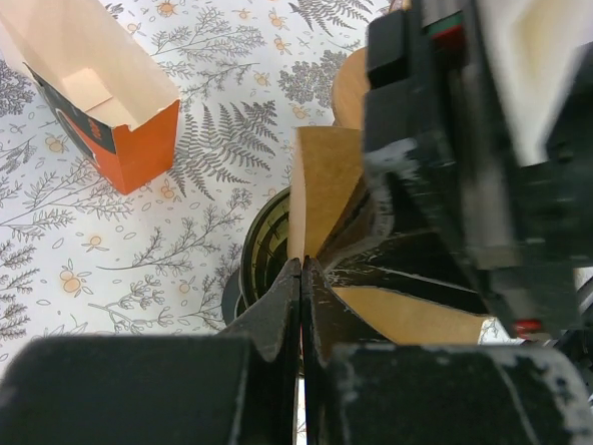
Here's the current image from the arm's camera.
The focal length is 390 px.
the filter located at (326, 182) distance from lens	144 millimetres.
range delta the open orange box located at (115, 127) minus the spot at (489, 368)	229 millimetres.
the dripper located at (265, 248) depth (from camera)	191 millimetres.
